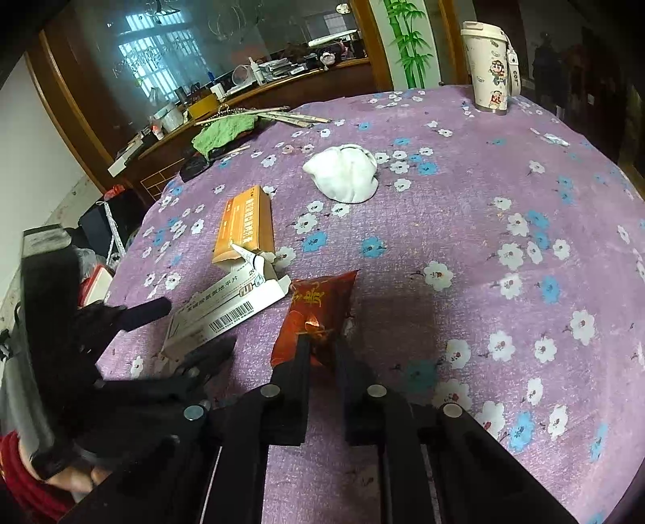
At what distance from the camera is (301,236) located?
0.746ft

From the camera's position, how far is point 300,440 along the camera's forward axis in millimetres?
66

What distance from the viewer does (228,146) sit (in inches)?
17.09

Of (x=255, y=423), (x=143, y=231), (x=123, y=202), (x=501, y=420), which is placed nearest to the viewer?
(x=255, y=423)

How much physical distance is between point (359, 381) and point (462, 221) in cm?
17.0

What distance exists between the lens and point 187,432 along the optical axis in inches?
2.17

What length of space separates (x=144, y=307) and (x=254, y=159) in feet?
1.052

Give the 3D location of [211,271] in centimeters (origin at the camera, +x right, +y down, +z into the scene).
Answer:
(-11.1, -0.8, 24.0)

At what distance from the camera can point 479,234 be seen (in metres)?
0.169

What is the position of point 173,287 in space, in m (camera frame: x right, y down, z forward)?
(-0.162, 0.011, 0.245)

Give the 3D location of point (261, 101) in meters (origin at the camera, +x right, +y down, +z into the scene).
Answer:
(-0.172, -0.535, 0.596)

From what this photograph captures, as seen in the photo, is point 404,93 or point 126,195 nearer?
point 404,93

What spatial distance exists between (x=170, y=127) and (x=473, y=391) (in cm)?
110.0

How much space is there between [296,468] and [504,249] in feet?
0.695

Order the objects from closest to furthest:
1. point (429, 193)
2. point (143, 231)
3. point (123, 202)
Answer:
point (429, 193), point (143, 231), point (123, 202)

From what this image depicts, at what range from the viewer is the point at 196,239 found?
0.284 metres

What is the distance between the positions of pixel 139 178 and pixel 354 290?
1.219 metres

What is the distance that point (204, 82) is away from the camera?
61.5 cm

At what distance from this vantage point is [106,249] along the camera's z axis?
83.4 centimetres

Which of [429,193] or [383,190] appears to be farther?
[383,190]

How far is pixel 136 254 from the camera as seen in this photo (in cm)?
32.7

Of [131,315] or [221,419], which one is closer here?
[221,419]

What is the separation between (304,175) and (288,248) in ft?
0.402
